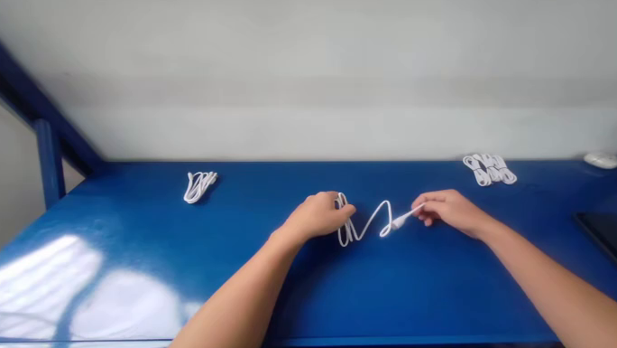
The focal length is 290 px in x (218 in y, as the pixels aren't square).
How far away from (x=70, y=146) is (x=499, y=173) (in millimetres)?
834

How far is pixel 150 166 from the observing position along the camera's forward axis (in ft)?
2.052

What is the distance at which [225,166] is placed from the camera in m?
0.610

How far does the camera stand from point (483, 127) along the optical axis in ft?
1.804

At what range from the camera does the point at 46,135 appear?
57.4cm

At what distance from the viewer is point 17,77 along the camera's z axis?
513mm

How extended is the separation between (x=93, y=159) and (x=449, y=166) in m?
0.734

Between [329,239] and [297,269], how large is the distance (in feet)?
0.229

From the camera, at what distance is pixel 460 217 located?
376mm

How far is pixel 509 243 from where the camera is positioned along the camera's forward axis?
1.155 feet

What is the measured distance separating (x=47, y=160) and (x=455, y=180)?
0.767 metres

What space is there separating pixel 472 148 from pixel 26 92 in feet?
2.753

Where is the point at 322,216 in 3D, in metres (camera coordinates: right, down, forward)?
(0.020, 0.075, 0.393)

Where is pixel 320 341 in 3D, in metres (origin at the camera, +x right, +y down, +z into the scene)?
(0.017, 0.279, 0.386)

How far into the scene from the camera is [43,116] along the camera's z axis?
1.823 ft

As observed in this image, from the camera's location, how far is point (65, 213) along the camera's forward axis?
54.2 centimetres

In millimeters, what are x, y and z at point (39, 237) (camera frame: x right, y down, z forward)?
(-421, 131, 512)
